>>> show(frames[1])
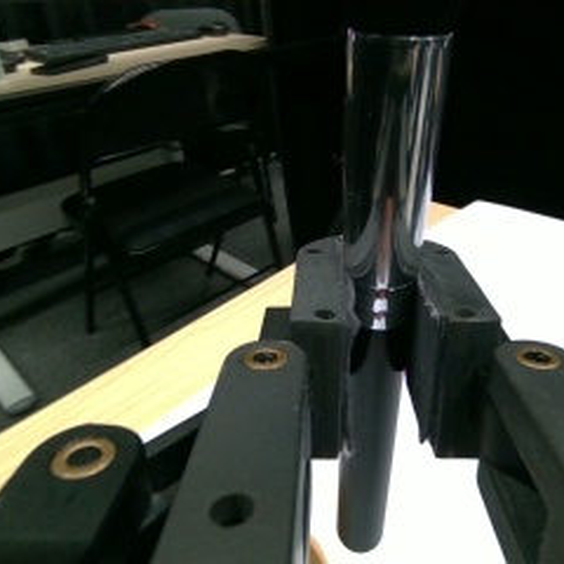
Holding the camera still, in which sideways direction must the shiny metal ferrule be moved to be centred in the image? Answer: left
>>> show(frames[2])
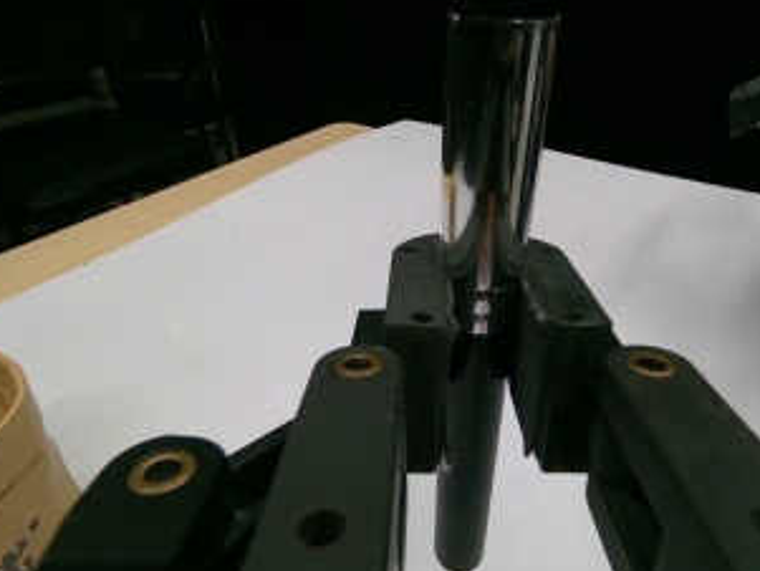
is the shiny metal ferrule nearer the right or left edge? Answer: right
